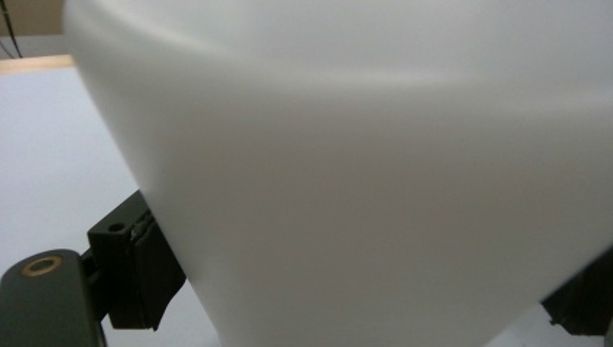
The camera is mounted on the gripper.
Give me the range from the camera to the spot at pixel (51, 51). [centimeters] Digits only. 126.6
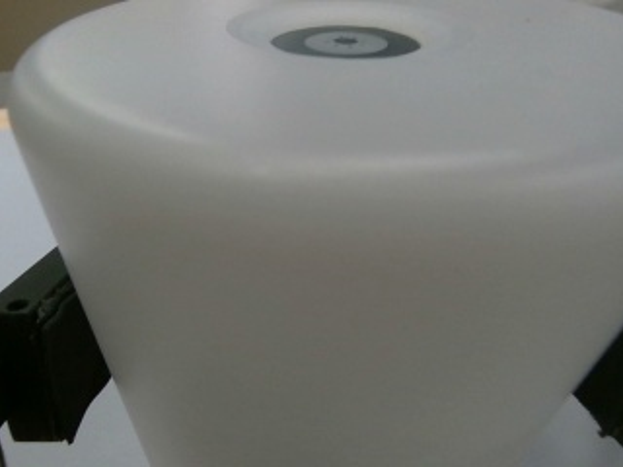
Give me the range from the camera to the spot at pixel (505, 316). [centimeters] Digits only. 5.2
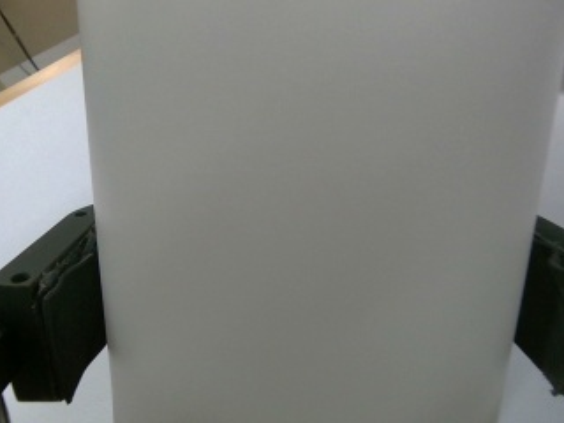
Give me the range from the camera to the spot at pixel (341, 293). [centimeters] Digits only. 5.8
